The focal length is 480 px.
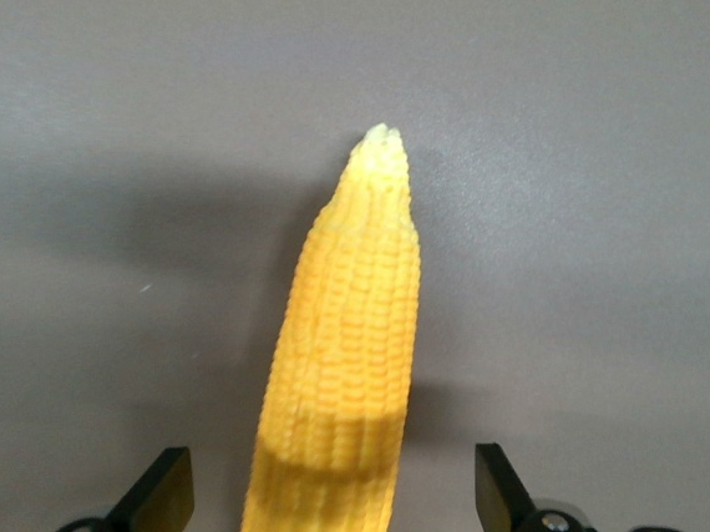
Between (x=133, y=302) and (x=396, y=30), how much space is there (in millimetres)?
136

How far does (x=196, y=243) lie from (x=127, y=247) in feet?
0.083

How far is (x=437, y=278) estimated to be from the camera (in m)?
0.178

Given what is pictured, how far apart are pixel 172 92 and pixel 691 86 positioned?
18.4cm

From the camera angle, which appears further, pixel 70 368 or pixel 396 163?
pixel 70 368

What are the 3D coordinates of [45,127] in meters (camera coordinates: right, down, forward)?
(-0.109, -0.049, 0.172)

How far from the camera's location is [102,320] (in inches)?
7.13

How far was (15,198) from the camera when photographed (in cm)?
17.5

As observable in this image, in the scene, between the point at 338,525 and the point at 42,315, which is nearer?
the point at 338,525

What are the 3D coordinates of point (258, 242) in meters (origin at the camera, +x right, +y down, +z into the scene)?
(-0.035, -0.009, 0.177)

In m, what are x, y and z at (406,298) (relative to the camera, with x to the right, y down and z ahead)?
(0.016, 0.010, 0.146)

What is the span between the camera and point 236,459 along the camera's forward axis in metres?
0.188

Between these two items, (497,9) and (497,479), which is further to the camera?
(497,9)

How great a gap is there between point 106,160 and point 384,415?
13.1 centimetres

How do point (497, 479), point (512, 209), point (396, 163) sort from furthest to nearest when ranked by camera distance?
point (512, 209) > point (396, 163) > point (497, 479)

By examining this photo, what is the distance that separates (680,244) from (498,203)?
2.80 inches

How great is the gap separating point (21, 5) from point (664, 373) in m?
0.267

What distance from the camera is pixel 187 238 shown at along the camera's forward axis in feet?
0.580

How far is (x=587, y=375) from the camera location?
183mm

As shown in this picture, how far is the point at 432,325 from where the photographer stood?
0.180 metres

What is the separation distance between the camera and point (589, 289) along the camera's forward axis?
178 millimetres

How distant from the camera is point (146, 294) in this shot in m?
0.180

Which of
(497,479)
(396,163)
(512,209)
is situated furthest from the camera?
(512,209)
